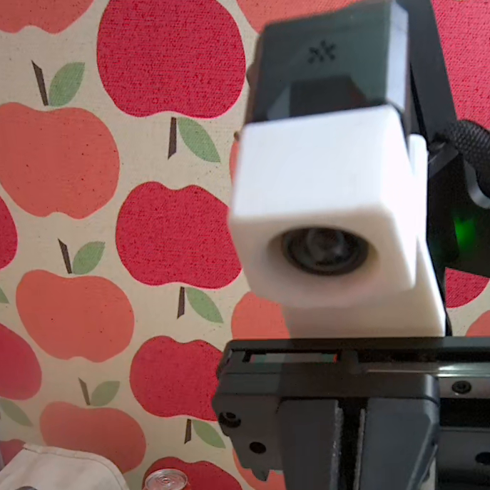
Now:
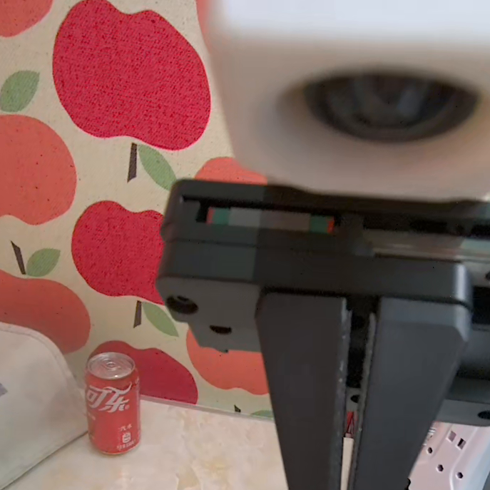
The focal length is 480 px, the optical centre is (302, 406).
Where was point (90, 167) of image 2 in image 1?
[146, 310]
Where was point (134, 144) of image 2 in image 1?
[182, 287]
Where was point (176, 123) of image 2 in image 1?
[217, 266]
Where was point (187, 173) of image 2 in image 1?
[229, 309]
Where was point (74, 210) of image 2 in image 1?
[132, 346]
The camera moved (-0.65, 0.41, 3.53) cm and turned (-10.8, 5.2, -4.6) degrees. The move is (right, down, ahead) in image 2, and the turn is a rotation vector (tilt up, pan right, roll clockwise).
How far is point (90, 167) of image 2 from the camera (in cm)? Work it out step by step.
In image 1: (146, 310)
Lens distortion: small, but non-square pixels can throw off triangulation
Estimated depth ≈ 62.5 cm
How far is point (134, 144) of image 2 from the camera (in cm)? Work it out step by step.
In image 1: (182, 287)
Lens distortion: small, but non-square pixels can throw off triangulation
Estimated depth ≈ 60.7 cm
